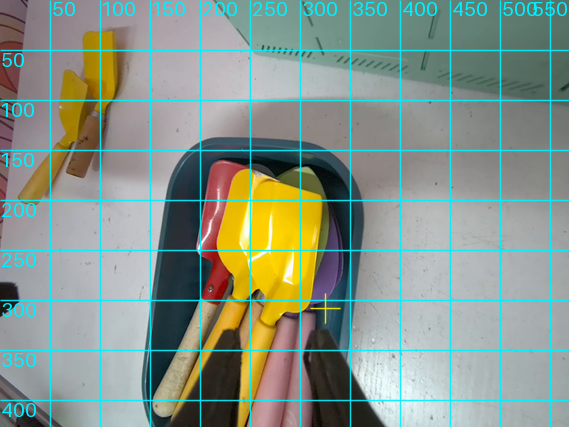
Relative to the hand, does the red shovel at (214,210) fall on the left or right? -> Horizontally, the red shovel at (214,210) is offset from the gripper to the left.
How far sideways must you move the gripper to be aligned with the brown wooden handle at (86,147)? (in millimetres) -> The side-to-side move that centers the gripper on the brown wooden handle at (86,147) is 269 mm to the left.
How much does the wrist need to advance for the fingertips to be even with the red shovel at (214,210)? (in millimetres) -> The along-axis distance from the fingertips to the red shovel at (214,210) works out to 139 mm.
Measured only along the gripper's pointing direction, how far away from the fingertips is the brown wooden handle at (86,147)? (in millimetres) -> Along the tool axis, the brown wooden handle at (86,147) sits beyond the tool tip by 275 mm.
